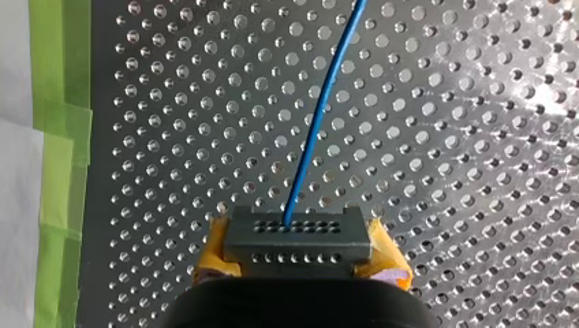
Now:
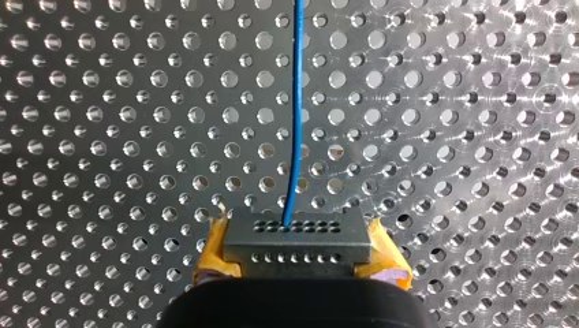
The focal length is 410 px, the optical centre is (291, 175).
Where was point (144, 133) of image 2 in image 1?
[260, 178]
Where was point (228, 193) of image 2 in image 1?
hidden
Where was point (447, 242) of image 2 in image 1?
[477, 296]
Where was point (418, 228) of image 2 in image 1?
[457, 282]
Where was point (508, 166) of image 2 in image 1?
[534, 247]
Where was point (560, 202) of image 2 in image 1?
[568, 281]
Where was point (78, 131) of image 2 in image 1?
[211, 169]
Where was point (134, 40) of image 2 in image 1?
[268, 112]
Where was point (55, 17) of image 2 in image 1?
[211, 85]
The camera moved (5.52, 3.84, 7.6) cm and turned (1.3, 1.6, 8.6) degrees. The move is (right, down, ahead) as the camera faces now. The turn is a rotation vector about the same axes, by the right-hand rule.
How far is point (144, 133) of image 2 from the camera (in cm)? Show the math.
In image 1: (260, 178)
Lens distortion: small
Without the rotation = (260, 178) rotated by (-1.3, -1.6, -8.6) degrees = (250, 193)
Parallax in x = 250 - 144 = 106 px
Pixels from centre = 250 - 291 = -41 px
Depth = (focal length * move right - pixels from centre * move ahead) / parallax = (410 * 5.52 - (-41) * 7.6) / 106 = (2263.2 - (-311.6)) / 106 = 2574.8 / 106 = 24.3 cm
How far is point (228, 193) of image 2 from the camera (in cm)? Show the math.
In image 1: hidden, so can't triangulate
Depth ~ 24.5 cm
